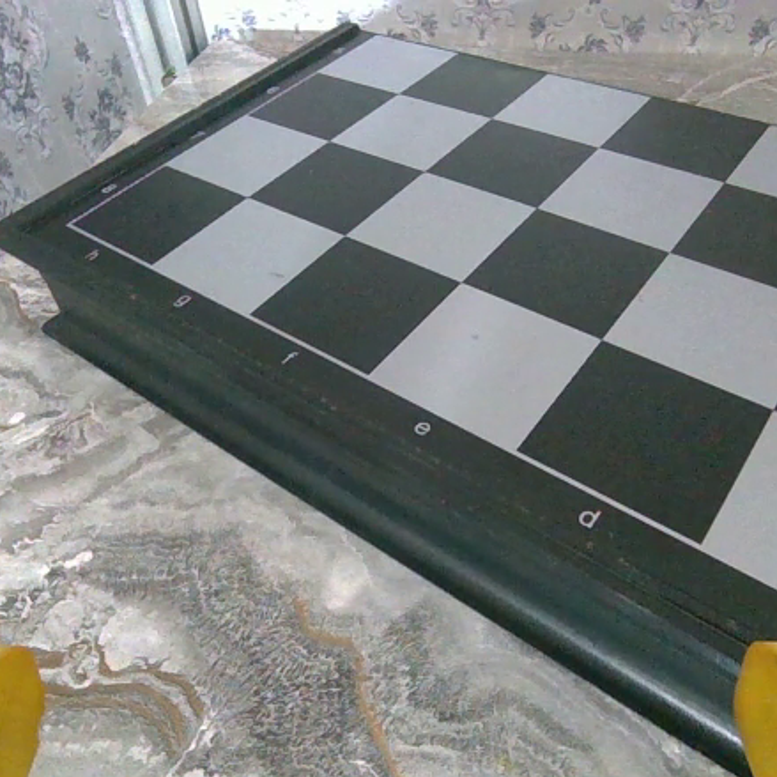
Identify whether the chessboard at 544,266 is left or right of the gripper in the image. right
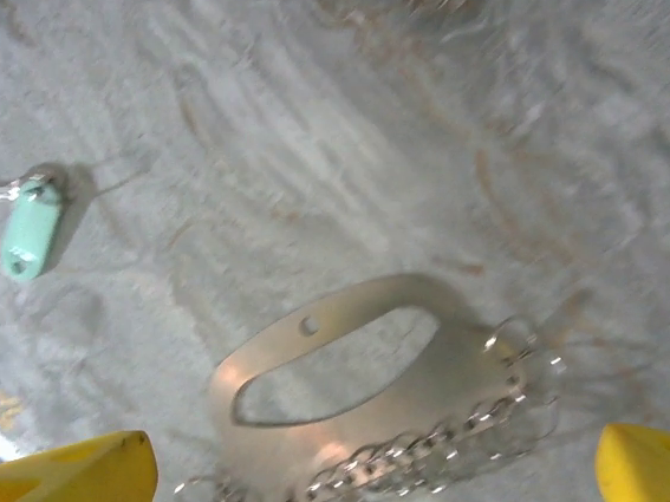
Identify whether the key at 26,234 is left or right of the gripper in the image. left
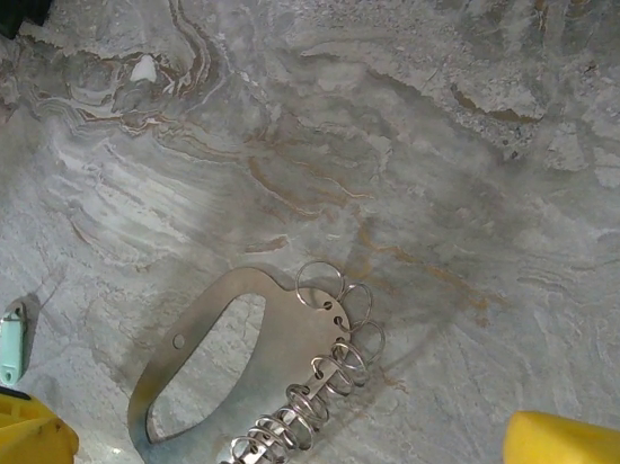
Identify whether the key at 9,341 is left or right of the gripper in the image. left
